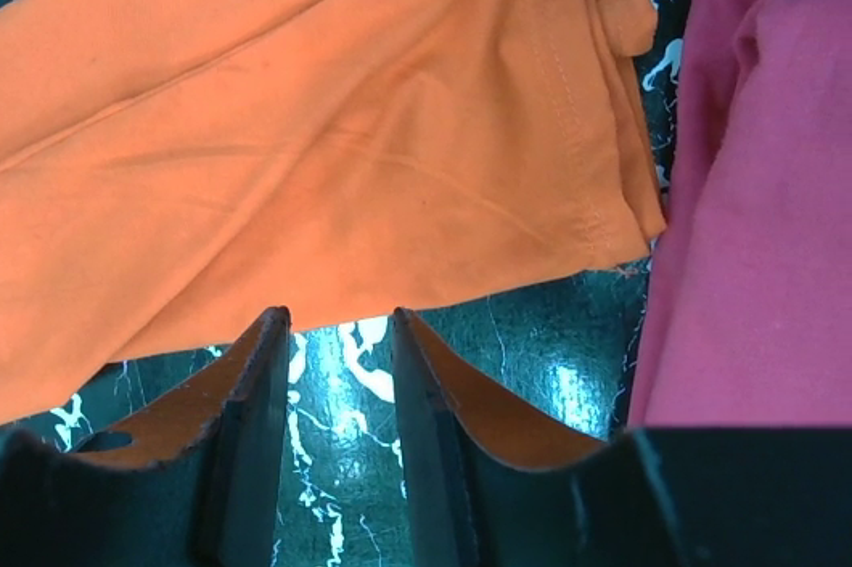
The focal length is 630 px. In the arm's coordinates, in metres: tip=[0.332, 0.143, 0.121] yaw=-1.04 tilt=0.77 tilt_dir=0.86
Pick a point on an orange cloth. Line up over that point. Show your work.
Orange cloth: at (339, 97)
Spot straight below the gripper: (419, 253)
Offset right in the picture ≈ -0.026 m
Offset up in the picture ≈ 0.058 m
Picture right, in the arm's axes = (cos(yaw), sin(yaw)) = (cos(-1.04), sin(-1.04)) = (0.506, -0.862)
Picture up, in the arm's axes = (-sin(yaw), cos(yaw)) = (0.862, 0.506)
Move = offset right · picture right + offset up · picture up = -0.026 · (0.506, -0.862) + 0.058 · (0.862, 0.506) = (0.037, 0.052) m
New position = tip + move = (0.332, 0.143) + (0.037, 0.052) = (0.369, 0.195) m
Length of the move = √(0.037² + 0.052²) = 0.064 m
Lined up already (within 0.02 m)? 0.064 ≥ 0.02, so no
